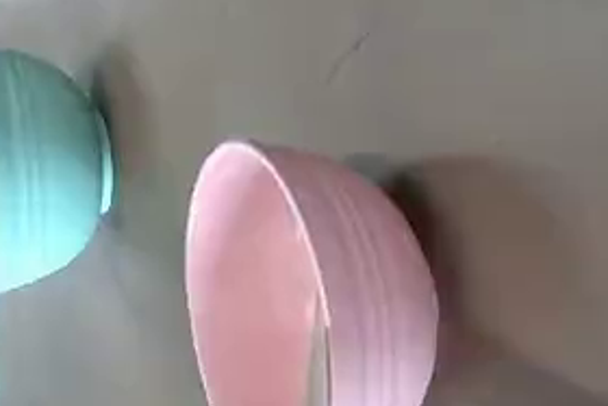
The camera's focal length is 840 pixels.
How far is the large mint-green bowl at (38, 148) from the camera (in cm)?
63.3
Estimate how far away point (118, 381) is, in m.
0.732
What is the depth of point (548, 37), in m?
0.221
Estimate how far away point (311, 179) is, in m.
0.248
